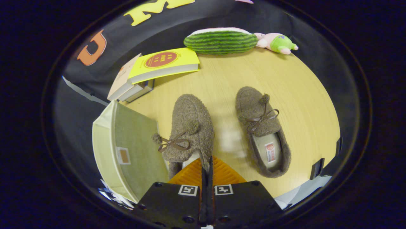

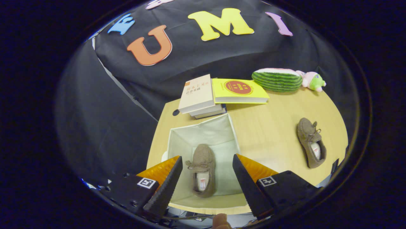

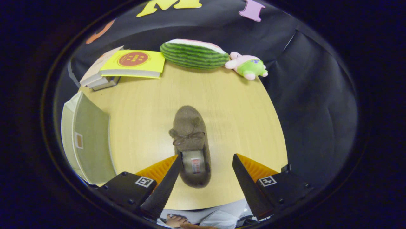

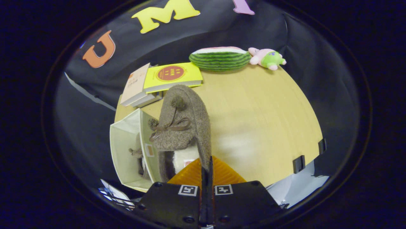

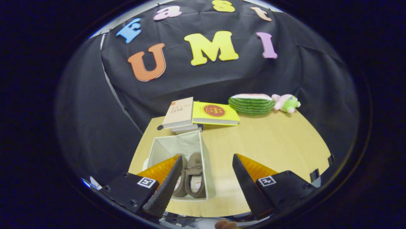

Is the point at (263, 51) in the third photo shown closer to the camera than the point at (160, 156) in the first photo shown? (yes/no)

no

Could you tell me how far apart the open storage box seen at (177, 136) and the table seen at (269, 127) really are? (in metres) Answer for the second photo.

0.351m

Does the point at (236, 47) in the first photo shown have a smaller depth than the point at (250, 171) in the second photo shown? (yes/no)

no

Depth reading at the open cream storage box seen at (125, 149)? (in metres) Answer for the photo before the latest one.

0.307m

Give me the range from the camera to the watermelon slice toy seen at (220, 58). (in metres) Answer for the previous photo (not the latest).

0.374m

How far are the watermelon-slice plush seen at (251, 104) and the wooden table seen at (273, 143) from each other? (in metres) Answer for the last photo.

0.274m

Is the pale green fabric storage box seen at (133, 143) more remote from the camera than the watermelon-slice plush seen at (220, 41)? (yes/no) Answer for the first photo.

no

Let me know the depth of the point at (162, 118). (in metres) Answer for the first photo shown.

0.321m

